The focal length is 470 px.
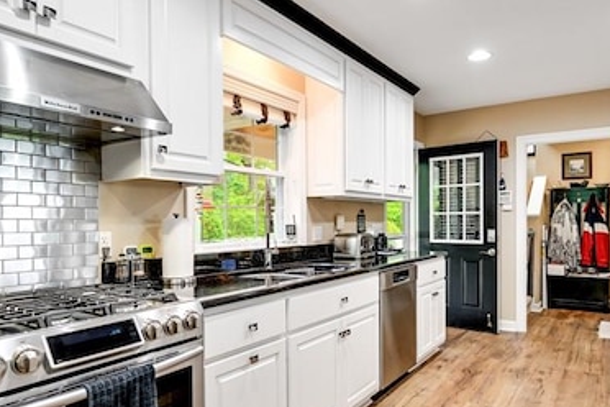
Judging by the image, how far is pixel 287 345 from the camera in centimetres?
221

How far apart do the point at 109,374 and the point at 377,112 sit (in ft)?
9.74

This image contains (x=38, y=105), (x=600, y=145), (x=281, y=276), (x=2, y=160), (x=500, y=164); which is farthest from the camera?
(x=600, y=145)

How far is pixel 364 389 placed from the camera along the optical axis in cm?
285

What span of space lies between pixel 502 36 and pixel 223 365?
2.86 metres

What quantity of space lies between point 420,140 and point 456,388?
120 inches

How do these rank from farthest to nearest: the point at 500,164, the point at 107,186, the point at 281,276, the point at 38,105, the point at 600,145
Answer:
the point at 600,145
the point at 500,164
the point at 281,276
the point at 107,186
the point at 38,105

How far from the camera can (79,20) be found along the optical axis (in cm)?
174

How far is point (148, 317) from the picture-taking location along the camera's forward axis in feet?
5.05

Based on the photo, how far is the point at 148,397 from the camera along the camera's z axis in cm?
146

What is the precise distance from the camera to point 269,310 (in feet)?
6.88

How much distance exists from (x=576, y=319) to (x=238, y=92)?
4.87 metres

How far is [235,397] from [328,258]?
1861mm

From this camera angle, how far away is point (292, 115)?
3.46 meters

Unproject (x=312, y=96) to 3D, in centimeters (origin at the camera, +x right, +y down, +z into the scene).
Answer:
(6, -77, 345)

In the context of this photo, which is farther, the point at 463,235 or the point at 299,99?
the point at 463,235

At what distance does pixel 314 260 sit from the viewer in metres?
3.53

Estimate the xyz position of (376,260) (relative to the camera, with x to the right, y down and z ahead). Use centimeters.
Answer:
(53, 42, 344)

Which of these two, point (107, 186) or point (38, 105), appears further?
point (107, 186)

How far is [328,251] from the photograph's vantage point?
3.73m

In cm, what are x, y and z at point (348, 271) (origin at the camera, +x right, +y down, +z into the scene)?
(26, 40, 272)

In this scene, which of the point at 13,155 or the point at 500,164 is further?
the point at 500,164

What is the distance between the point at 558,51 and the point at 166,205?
310 centimetres
